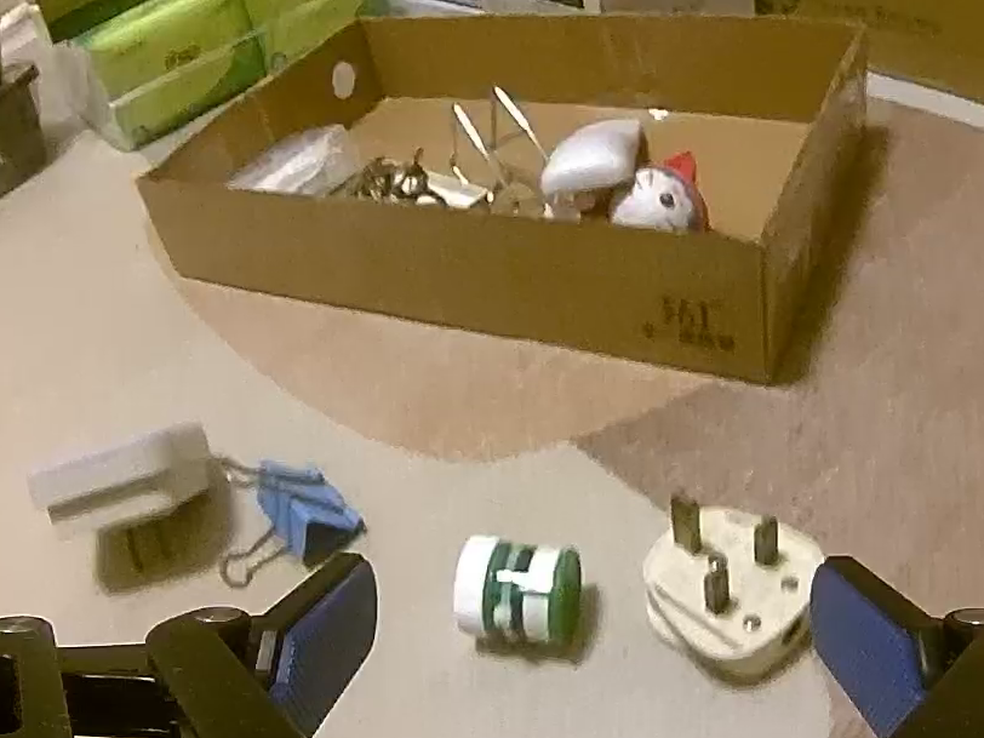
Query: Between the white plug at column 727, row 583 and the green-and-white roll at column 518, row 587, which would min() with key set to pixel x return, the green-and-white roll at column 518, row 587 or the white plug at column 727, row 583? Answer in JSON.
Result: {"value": "the green-and-white roll"}
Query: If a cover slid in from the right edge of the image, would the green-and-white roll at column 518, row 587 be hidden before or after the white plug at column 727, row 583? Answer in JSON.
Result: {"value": "after"}
